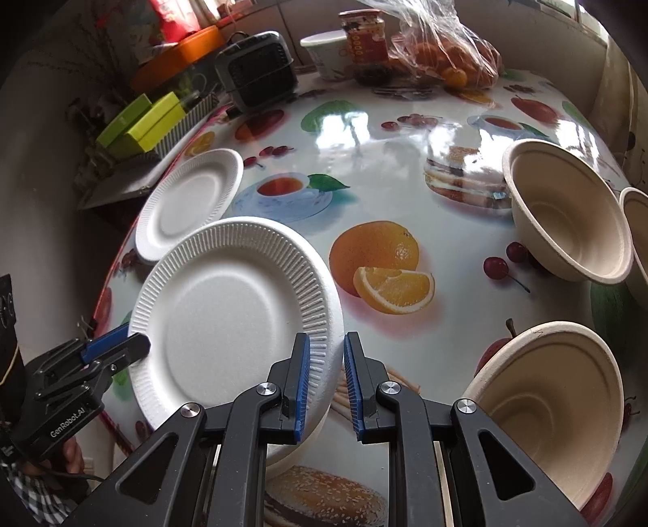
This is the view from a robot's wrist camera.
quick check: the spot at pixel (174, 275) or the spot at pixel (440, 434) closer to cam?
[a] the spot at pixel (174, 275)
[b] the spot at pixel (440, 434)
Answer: b
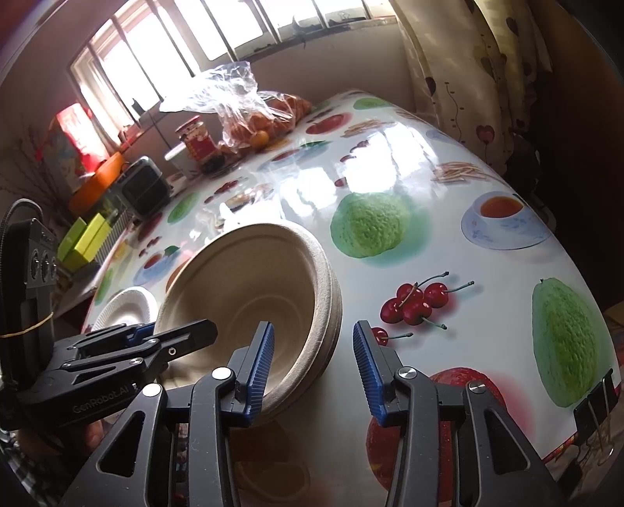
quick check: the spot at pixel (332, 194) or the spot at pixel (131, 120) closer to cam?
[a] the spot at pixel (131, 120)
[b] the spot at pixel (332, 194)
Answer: b
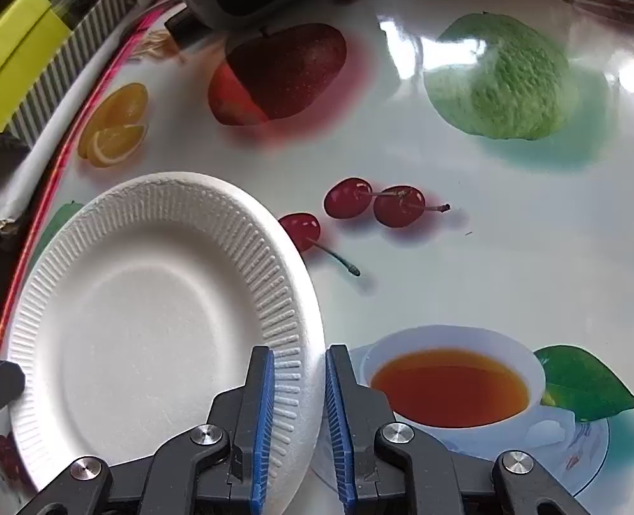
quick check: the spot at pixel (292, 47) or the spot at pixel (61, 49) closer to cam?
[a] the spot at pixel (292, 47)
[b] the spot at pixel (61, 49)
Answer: a
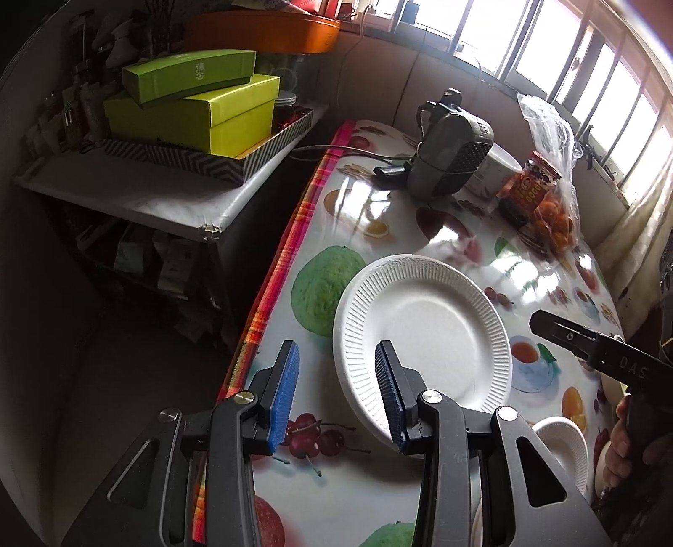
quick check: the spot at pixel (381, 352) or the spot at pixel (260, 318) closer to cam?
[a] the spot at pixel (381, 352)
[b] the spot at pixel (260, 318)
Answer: a
